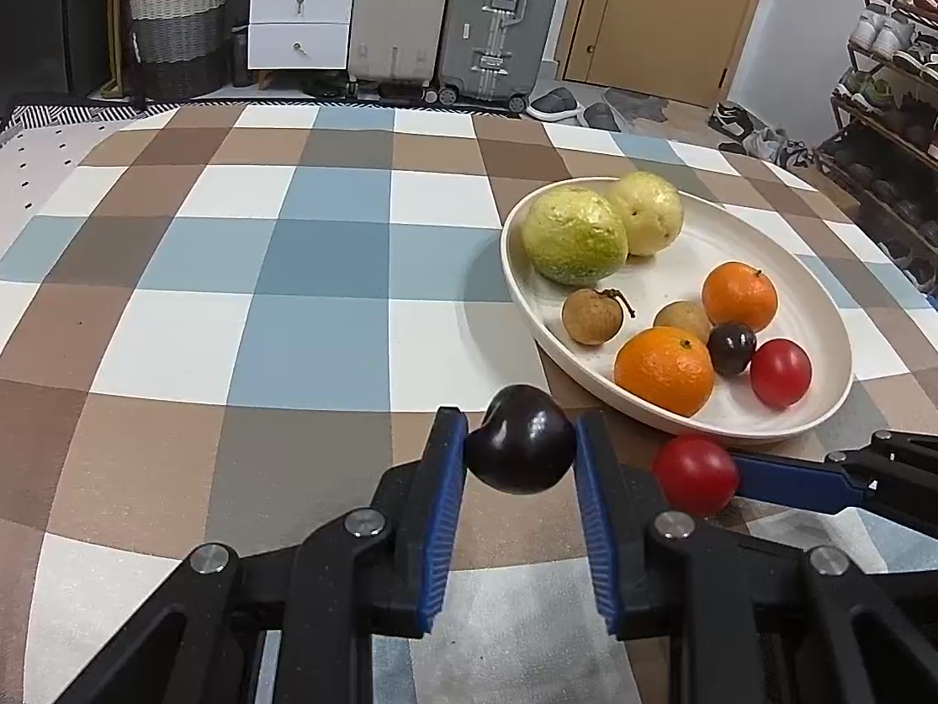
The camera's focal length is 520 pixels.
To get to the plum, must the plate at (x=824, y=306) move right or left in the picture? Left
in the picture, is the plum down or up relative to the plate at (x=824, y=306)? Down
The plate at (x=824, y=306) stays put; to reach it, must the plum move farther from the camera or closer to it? Farther
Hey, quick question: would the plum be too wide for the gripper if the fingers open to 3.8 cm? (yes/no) No
